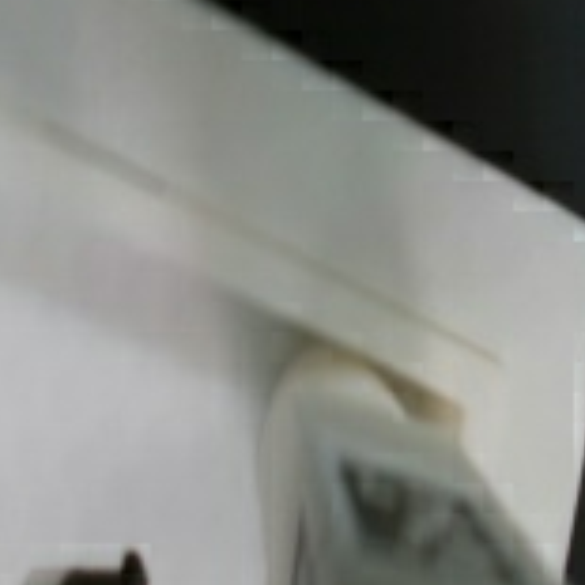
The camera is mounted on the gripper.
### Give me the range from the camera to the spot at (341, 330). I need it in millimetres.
113 mm

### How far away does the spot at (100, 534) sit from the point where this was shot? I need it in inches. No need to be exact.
5 in

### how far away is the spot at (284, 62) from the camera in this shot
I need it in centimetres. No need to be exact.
11 cm

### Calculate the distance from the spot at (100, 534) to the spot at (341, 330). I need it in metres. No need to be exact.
0.06 m

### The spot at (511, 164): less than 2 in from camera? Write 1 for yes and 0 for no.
0

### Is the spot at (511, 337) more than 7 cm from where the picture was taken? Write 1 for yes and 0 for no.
1

